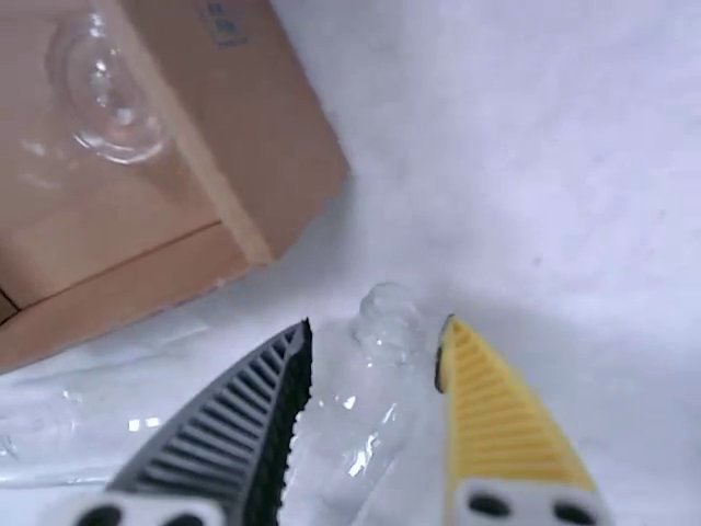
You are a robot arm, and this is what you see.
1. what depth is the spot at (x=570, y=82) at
about 114 mm
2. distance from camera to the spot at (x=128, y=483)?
about 79 mm
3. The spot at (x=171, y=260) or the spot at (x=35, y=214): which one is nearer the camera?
the spot at (x=171, y=260)
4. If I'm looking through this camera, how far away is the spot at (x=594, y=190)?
about 123 mm
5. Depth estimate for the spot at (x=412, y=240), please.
about 144 mm
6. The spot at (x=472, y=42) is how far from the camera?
about 116 mm
